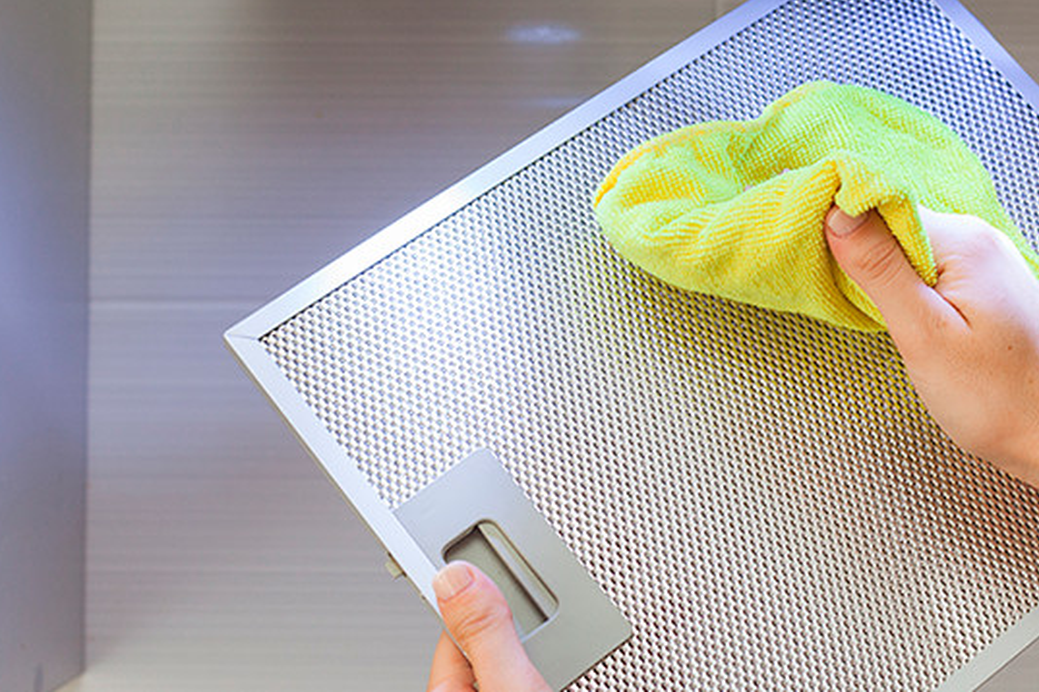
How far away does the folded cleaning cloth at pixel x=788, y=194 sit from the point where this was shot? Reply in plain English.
In this image, the depth of the folded cleaning cloth at pixel x=788, y=194 is roughly 0.487 meters.
